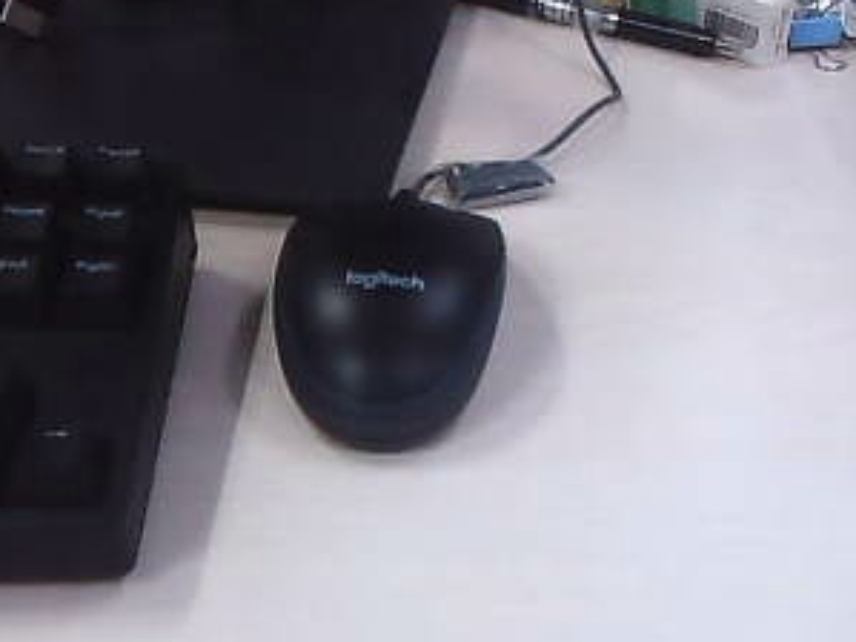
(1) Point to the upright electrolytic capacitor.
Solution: I don't see the upright electrolytic capacitor anywhere in the frame.
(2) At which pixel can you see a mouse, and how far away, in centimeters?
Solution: [390, 316], 32.6 cm
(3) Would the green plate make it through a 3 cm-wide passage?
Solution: I can't spot any green plate.
